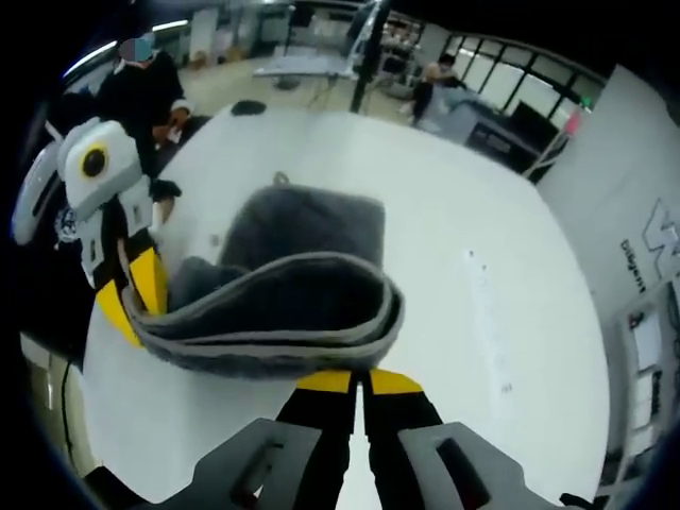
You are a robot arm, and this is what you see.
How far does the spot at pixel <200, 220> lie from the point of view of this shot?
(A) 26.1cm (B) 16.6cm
A
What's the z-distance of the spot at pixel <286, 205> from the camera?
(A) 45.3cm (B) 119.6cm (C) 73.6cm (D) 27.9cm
D
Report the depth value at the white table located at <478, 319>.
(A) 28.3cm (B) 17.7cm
A
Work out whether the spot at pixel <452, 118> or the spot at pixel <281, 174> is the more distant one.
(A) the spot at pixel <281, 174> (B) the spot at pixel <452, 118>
B
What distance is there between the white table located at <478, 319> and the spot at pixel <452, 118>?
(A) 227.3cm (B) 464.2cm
A
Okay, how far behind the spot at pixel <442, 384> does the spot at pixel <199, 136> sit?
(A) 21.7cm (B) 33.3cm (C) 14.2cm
C
